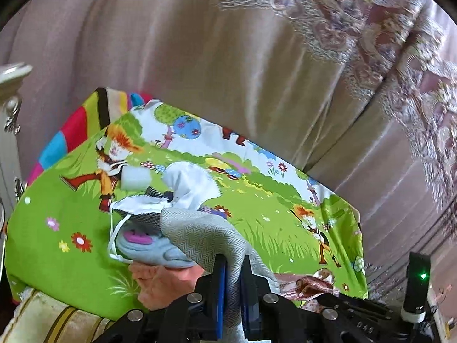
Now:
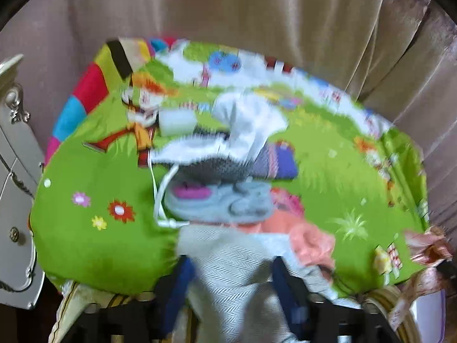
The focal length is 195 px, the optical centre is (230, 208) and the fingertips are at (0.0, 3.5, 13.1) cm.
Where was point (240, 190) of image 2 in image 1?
[175, 242]
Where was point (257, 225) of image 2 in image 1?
[186, 269]
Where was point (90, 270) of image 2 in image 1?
[50, 282]
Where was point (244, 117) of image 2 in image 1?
[186, 184]
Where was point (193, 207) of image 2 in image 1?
[137, 250]
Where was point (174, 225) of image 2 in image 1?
[121, 260]
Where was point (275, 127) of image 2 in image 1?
[210, 196]
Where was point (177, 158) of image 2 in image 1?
[130, 210]
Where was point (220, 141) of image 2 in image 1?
[164, 203]
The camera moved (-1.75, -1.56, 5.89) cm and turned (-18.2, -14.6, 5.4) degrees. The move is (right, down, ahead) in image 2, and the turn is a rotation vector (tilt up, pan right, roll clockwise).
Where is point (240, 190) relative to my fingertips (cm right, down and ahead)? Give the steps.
In image 1: (175, 242)
Lens distortion: too large to triangulate
Depth by eye ≈ 21.2 cm
Right of the camera = (x - centre x) * depth / focal length = (240 - 230) * 21.2 / 195 = 1.1 cm
Down from the camera = (y - centre y) * depth / focal length = (190 - 208) * 21.2 / 195 = -2.0 cm
From the fingertips = (right, down, depth) - fingertips = (1.1, -2.0, 21.2) - (0.0, 3.5, 13.1) = (1.1, -5.5, 8.1) cm
Would closing now pinch that exact spot? no
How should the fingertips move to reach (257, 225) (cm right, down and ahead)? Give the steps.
In image 1: (186, 269)
Lens distortion: too large to triangulate
Depth by eye ≈ 20.2 cm
Right of the camera = (x - centre x) * depth / focal length = (257 - 230) * 20.2 / 195 = 2.8 cm
Down from the camera = (y - centre y) * depth / focal length = (225 - 208) * 20.2 / 195 = 1.8 cm
From the fingertips = (right, down, depth) - fingertips = (2.8, 1.8, 20.2) - (0.0, 3.5, 13.1) = (2.8, -1.7, 7.1) cm
Would closing now pinch that exact spot? no
